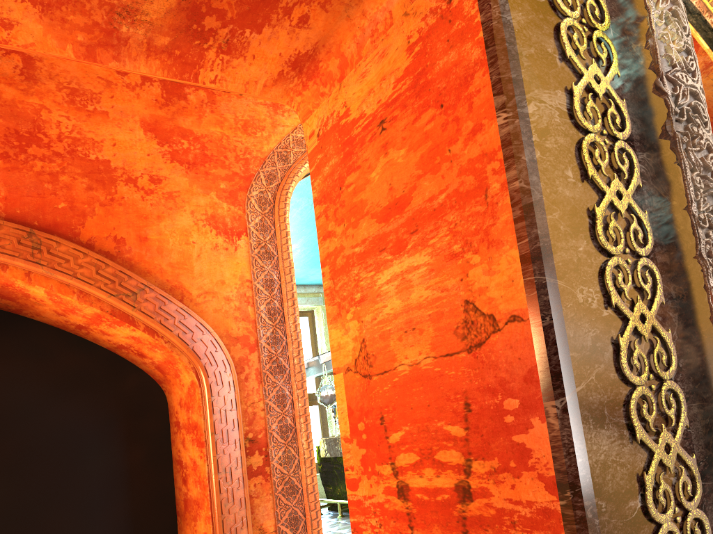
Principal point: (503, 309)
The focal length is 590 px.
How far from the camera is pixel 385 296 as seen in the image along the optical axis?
1.88m

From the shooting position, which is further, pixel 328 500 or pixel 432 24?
pixel 328 500

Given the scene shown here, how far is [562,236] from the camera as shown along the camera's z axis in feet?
4.76

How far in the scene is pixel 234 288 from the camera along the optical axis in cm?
407

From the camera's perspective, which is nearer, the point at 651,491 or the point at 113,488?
the point at 651,491

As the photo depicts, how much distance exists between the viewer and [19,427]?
3.81 metres

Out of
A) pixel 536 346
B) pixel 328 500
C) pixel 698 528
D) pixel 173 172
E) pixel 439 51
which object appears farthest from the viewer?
pixel 328 500

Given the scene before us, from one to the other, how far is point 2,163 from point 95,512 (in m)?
2.27

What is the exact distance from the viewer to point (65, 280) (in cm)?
344

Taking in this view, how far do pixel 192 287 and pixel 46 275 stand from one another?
77 centimetres

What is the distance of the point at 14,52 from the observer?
11.5 ft

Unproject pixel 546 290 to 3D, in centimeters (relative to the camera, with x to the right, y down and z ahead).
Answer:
(11, -4, 139)

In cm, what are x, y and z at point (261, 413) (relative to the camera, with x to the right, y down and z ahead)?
(-160, 70, 401)

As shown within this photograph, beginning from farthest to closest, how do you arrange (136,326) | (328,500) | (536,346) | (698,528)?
1. (328,500)
2. (136,326)
3. (698,528)
4. (536,346)

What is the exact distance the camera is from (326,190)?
218 centimetres

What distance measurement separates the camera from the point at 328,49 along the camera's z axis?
6.55 ft

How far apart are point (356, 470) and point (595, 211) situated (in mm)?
1208

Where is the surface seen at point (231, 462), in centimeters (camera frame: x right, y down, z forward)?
(-170, 98, 379)

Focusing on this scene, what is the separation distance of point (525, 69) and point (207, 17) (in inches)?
39.6

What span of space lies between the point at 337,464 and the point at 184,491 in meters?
5.70

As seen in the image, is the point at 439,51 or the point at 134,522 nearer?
the point at 439,51

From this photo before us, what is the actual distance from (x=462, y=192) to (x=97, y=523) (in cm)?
391

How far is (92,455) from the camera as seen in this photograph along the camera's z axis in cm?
402
